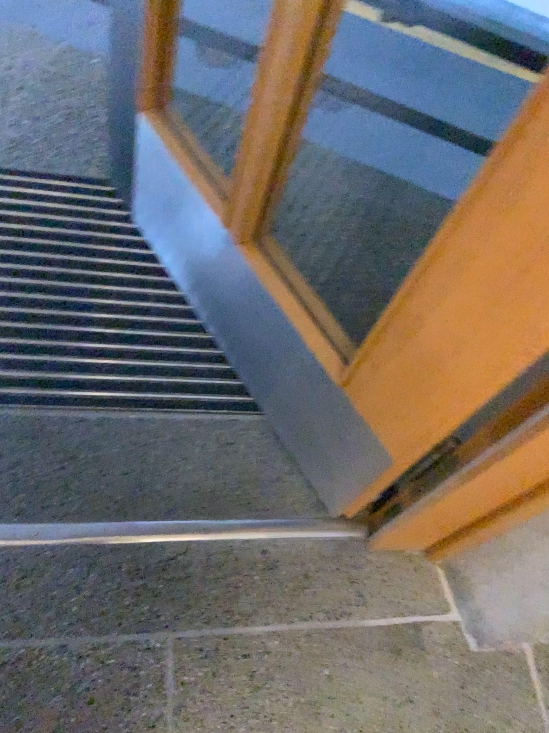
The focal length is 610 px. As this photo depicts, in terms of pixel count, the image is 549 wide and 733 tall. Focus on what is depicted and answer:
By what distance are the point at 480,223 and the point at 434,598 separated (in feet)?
2.67

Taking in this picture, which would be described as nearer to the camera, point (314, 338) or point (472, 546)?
point (314, 338)

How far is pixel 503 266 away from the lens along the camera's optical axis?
2.15ft

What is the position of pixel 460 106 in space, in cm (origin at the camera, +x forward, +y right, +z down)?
(349, 107, -145)

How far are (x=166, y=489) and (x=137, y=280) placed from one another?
0.49 meters

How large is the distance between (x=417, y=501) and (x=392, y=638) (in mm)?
297

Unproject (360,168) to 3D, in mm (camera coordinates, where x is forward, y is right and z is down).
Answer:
(1805, 257, -562)

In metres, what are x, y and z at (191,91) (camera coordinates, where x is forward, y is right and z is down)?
(1.79, -0.24, -0.78)

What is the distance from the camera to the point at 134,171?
4.71 feet

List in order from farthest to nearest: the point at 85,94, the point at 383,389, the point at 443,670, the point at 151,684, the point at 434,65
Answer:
the point at 434,65, the point at 85,94, the point at 443,670, the point at 151,684, the point at 383,389

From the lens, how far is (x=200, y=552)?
1.13 meters

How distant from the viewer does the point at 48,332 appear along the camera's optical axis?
1.28 meters

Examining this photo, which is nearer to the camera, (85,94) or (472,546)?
(472,546)

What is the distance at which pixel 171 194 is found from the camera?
1.27 m

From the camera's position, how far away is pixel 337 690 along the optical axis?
1.06 meters

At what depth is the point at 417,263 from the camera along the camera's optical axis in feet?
2.54

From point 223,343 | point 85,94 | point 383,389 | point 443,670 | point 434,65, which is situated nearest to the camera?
point 383,389

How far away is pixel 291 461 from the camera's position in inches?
49.0

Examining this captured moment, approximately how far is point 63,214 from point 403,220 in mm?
913

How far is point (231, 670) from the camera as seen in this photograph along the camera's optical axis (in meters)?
1.04

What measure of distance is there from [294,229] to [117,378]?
25.5 inches

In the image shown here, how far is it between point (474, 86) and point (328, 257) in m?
2.74

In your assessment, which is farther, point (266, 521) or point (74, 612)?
point (266, 521)
